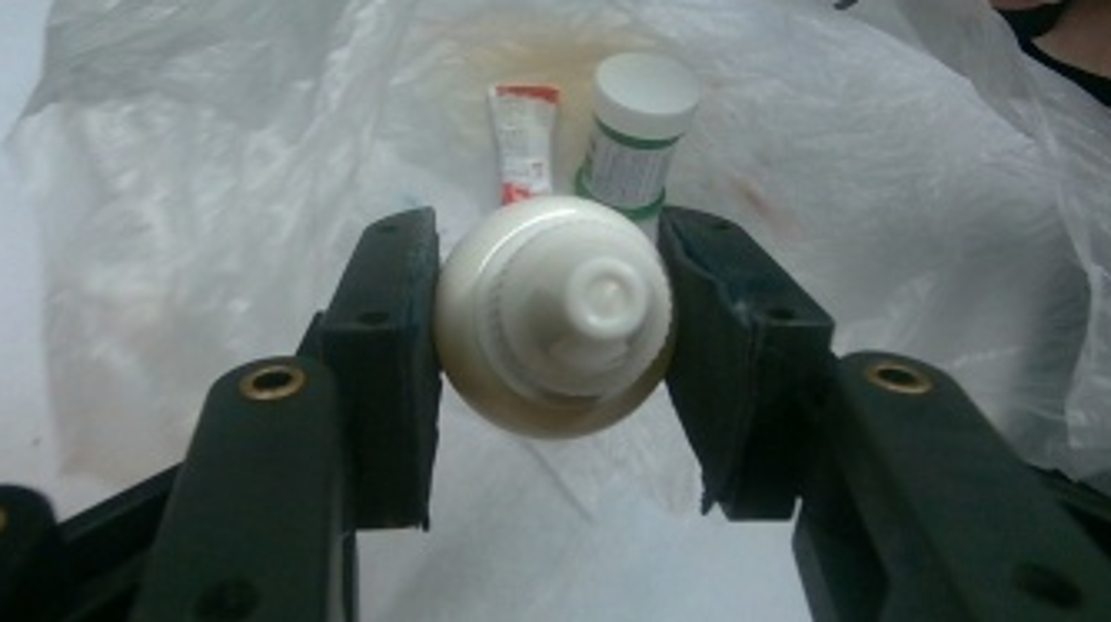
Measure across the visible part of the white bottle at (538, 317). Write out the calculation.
True size ≈ 3.1 cm
Edges: (437, 317), (673, 317)
Size in pixels = 673 − 437 = 236 px
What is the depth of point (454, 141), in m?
0.315
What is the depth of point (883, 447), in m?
0.062
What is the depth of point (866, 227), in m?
0.313
